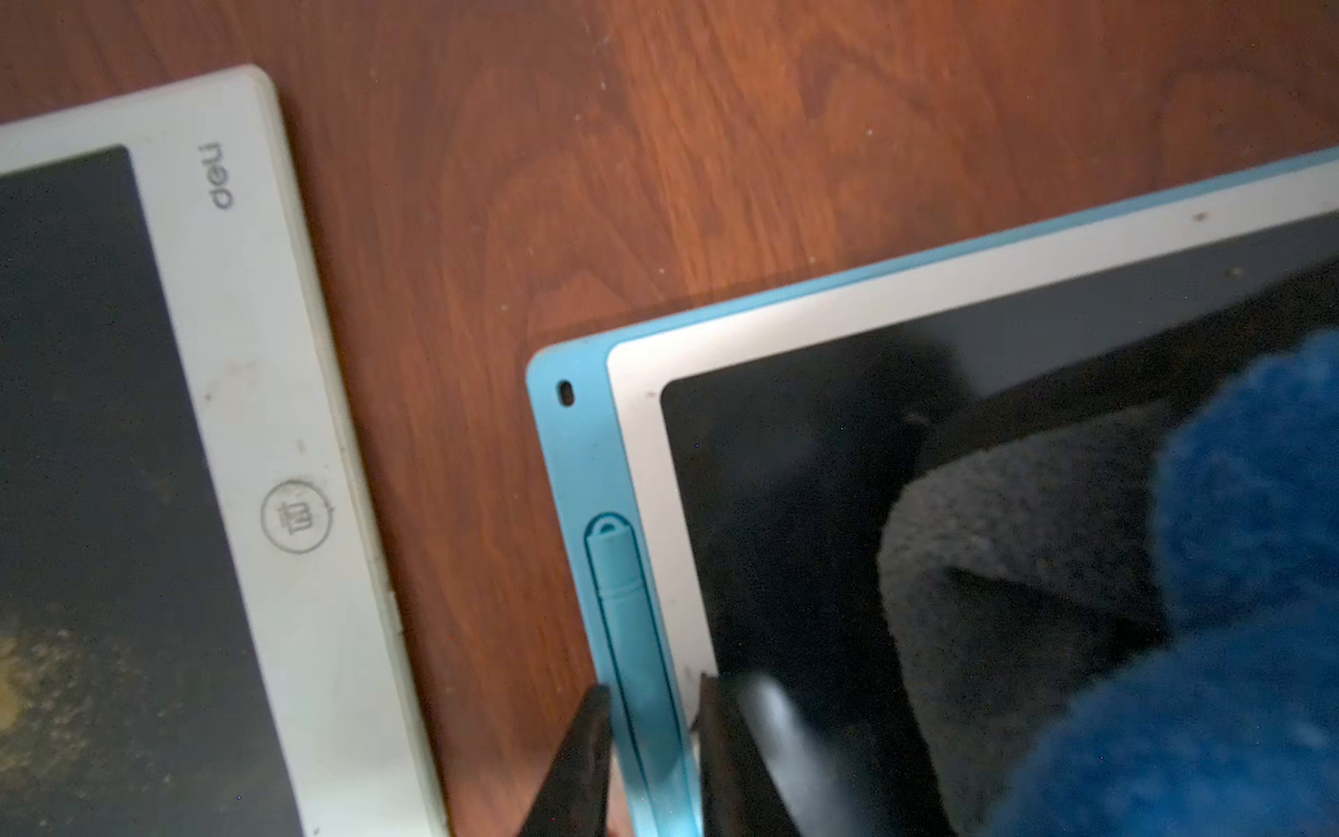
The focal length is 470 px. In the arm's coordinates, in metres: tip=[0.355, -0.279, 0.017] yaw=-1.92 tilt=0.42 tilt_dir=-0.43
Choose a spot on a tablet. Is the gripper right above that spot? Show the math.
Tablet: pixel (736, 423)
Spot straight below the gripper: (658, 691)
Offset right in the picture ≈ 0.016 m
Offset up in the picture ≈ 0.052 m
Picture right, in the arm's axes = (cos(yaw), sin(yaw)) = (cos(-1.92), sin(-1.92)) = (-0.342, -0.940)
Picture up, in the arm's axes = (-sin(yaw), cos(yaw)) = (0.940, -0.342)
Move = offset right * picture right + offset up * picture up = 0.016 * (-0.342, -0.940) + 0.052 * (0.940, -0.342) = (0.043, -0.033) m
New position = tip + move = (0.355, -0.279) + (0.043, -0.033) = (0.398, -0.312) m
Distance to move = sqrt(0.043^2 + (-0.033)^2) = 0.054 m
Lined up (within 0.02 m)? 0.054 >= 0.02, so no
